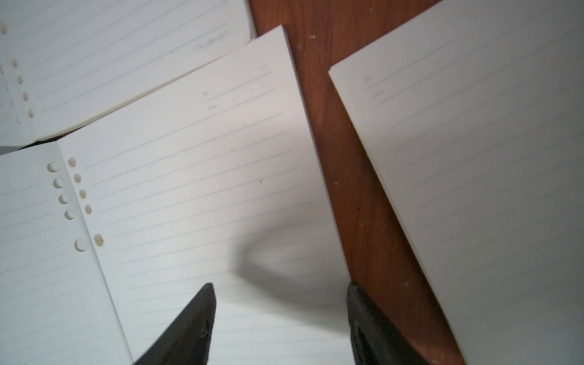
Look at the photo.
depth order pixel <285, 256> vs pixel <418, 144> - farther ... pixel <285, 256>
pixel <285, 256> / pixel <418, 144> distance ... 7.5 centimeters
pixel <122, 39> distance from viewpoint ... 10.5 centimeters
camera-to-pixel <447, 268> distance ... 8.6 centimeters
